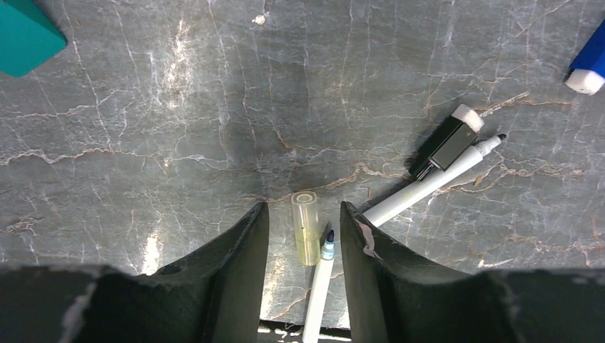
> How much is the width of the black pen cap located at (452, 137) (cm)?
1.6cm
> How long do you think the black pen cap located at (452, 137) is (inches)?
1.6in
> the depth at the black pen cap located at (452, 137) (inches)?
5.5in
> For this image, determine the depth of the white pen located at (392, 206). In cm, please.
15.6cm
